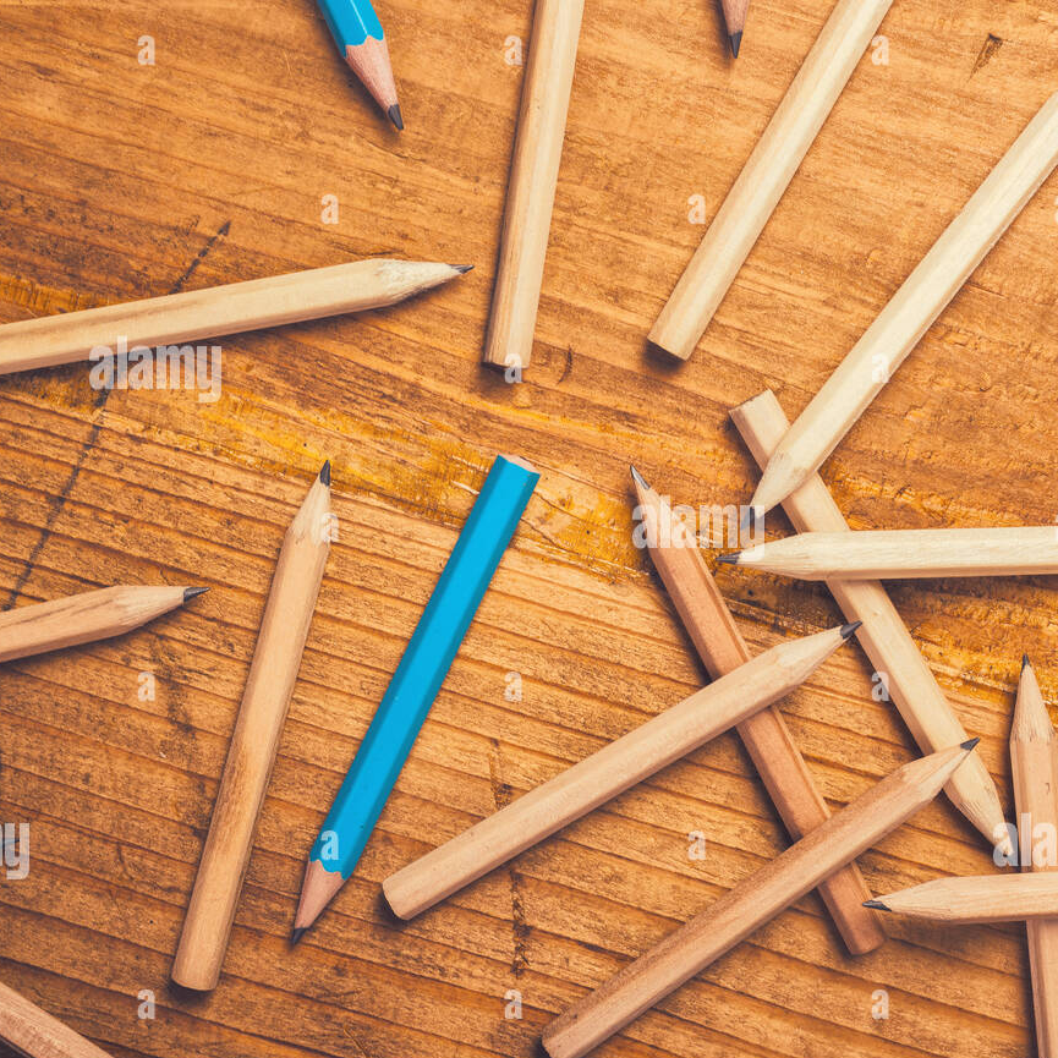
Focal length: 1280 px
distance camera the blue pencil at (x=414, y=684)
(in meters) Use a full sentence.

From the viewpoint of this photo, the blue pencil at (x=414, y=684) is 0.202 m away.

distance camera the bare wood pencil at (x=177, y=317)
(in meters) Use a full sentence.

From the viewpoint of this photo, the bare wood pencil at (x=177, y=317) is 0.201 m away.

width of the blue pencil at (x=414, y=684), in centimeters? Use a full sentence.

From the image, the width of the blue pencil at (x=414, y=684) is estimated at 0.7 cm.

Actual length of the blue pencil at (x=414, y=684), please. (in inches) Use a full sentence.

The length of the blue pencil at (x=414, y=684) is about 3.3 in.

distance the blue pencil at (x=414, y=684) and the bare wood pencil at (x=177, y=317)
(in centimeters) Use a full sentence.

The distance of the blue pencil at (x=414, y=684) from the bare wood pencil at (x=177, y=317) is about 6.9 cm.

